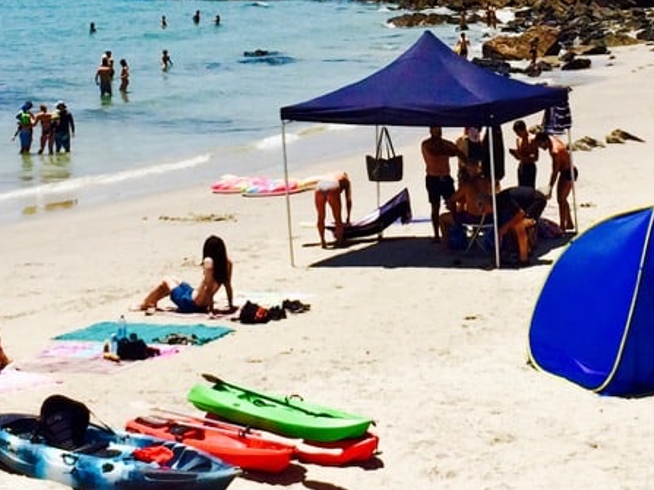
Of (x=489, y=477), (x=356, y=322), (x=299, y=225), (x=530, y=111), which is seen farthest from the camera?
(x=299, y=225)

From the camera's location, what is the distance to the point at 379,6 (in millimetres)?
78628

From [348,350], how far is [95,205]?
481 inches

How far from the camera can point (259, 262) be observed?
681 inches

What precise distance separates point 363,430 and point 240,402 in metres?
1.11

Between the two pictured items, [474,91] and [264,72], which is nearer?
[474,91]

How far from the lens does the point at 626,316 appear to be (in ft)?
37.3

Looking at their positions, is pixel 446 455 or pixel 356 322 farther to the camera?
pixel 356 322

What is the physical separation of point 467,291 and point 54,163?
1625cm

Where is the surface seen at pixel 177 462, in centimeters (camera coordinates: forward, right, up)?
(948, -99, -146)

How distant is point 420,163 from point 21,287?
10067 mm

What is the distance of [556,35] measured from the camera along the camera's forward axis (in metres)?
45.1

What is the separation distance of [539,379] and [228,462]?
309 cm

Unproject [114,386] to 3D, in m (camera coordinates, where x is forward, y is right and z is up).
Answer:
(11.90, -1.78, -1.19)

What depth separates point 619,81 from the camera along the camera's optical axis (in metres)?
35.9

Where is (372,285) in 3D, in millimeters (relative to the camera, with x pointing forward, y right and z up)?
(15281, 508, -451)

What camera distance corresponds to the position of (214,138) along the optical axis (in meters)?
32.6

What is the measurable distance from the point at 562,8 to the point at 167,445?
49.0m

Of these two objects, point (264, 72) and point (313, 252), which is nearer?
point (313, 252)

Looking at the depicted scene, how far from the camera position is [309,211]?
827 inches

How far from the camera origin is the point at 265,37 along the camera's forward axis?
2493 inches

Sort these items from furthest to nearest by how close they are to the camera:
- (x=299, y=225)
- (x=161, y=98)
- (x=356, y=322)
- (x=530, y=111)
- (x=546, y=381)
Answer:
(x=161, y=98)
(x=299, y=225)
(x=530, y=111)
(x=356, y=322)
(x=546, y=381)

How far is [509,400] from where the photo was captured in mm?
11158
